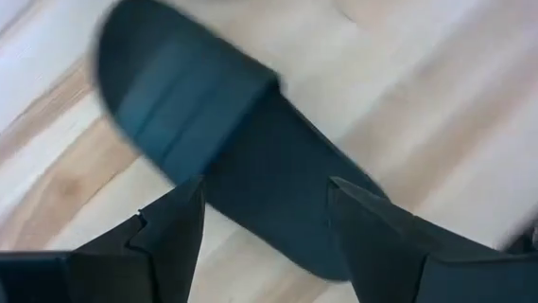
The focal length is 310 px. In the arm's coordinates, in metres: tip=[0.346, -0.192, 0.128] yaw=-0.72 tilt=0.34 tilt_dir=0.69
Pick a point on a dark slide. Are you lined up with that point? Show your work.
Dark slide: at (227, 170)
Where the gripper would land: (245, 161)
Error right in the picture ≈ -0.012 m
Error up in the picture ≈ -0.006 m
Picture right, in the arm's axes = (cos(yaw), sin(yaw)) = (cos(-0.72), sin(-0.72)) = (0.752, -0.659)
Picture up, in the arm's axes = (-sin(yaw), cos(yaw)) = (0.659, 0.752)
Move = error right × picture right + error up × picture up = -0.012 × (0.752, -0.659) + (-0.006) × (0.659, 0.752) = (-0.013, 0.003) m
New position = tip + move = (0.346, -0.192) + (-0.013, 0.003) = (0.333, -0.189) m
Length of the move = √((-0.013)² + 0.003²) = 0.013 m
Lined up (within 0.02 m)? 0.013 < 0.02, so yes
